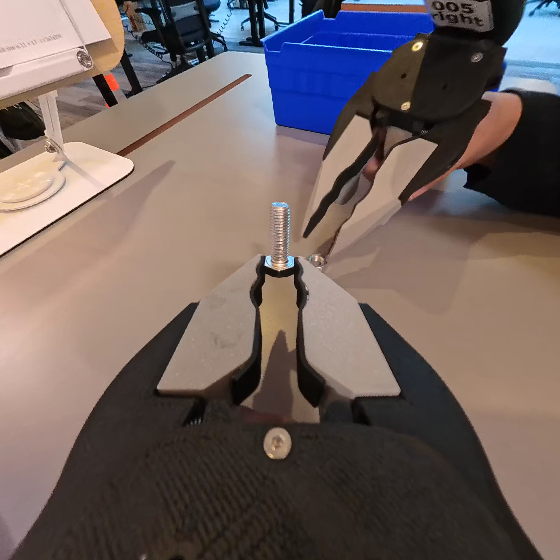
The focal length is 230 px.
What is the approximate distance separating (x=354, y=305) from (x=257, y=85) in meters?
0.595

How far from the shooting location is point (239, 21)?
4.030 m

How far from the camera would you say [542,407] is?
153 mm

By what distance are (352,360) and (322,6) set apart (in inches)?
95.82

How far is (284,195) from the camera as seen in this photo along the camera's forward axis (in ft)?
0.945

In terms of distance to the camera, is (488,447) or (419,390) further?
(488,447)

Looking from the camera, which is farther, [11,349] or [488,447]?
[11,349]

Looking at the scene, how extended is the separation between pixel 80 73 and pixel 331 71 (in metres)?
0.277

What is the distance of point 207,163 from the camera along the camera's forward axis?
1.101 feet

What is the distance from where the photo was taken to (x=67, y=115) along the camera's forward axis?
2.377 m

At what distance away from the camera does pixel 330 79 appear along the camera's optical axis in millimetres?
305

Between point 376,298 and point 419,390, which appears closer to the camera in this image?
point 419,390

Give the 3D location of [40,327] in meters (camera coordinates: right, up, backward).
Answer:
(-0.204, -0.040, -0.200)

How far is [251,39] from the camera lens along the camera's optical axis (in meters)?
3.548

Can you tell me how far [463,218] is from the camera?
0.831 feet

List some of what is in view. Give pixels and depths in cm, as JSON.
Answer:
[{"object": "dark sleeve", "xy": [524, 157], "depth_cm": 21.0}, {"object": "silver threaded steel bolt", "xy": [280, 233], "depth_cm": 11.7}, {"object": "smooth grey-beige tabletop", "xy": [181, 227], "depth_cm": 26.3}, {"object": "blue plastic bin", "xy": [318, 78], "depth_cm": 31.1}]

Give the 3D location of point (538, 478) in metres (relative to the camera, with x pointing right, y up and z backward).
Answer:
(0.147, -0.113, -0.134)

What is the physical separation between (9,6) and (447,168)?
36.0 centimetres
